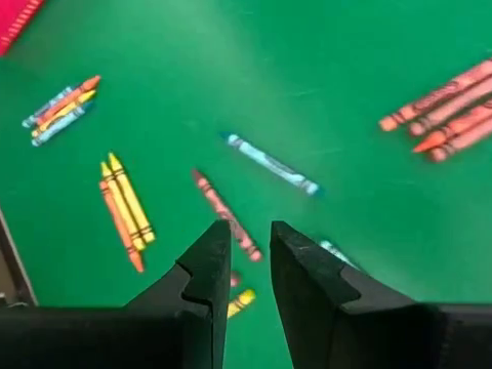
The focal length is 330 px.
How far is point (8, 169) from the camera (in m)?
0.385
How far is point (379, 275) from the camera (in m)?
0.222
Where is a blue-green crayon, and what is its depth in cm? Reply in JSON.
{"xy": [29, 122], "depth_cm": 36.0}
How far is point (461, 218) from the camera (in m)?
0.204
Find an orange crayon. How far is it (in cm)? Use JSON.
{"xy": [134, 255], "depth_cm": 30.2}
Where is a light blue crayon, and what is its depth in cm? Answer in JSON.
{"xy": [243, 147], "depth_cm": 26.2}
